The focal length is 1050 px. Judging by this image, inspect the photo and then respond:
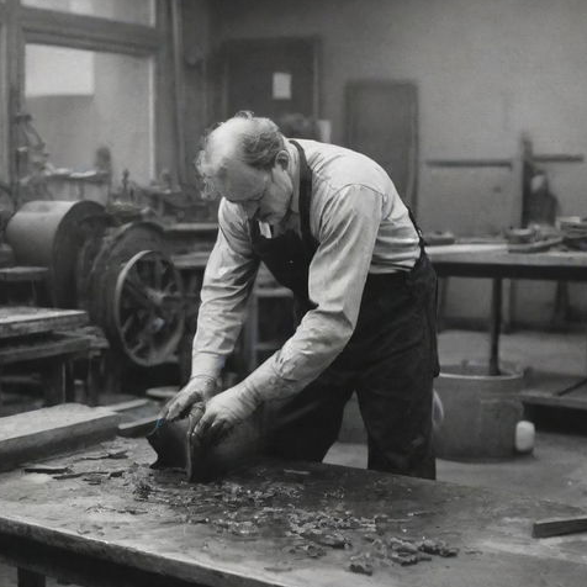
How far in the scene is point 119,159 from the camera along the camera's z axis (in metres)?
8.50

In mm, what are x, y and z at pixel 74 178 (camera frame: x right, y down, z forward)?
(-1335, -703, 6360)

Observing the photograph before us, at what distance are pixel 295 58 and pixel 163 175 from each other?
2559mm

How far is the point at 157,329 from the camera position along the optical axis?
551 cm

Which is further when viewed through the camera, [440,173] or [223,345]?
[440,173]

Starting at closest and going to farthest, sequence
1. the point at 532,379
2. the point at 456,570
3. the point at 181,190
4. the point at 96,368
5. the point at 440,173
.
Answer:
the point at 456,570 < the point at 96,368 < the point at 532,379 < the point at 181,190 < the point at 440,173

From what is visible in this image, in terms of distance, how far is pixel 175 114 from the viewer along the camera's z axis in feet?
29.3

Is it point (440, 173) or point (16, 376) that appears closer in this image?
point (16, 376)

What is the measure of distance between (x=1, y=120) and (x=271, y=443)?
16.8ft

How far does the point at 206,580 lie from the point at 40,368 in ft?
8.31

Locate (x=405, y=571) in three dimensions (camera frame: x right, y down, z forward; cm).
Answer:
(20, 49, 185)

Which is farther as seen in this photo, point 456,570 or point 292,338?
point 292,338

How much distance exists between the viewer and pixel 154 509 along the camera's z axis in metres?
2.19

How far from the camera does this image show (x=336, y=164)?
2.62m

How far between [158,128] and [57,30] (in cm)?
141

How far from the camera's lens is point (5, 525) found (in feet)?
6.91

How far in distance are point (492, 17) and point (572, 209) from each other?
65.5 inches

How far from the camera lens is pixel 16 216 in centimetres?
537

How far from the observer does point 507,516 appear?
2.18m

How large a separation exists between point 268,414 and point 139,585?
72 centimetres

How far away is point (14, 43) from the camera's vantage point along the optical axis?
24.1ft

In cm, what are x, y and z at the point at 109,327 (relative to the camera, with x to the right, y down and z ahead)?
(-92, 17, 522)

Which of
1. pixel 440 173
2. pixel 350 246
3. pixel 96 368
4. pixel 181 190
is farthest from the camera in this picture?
pixel 440 173
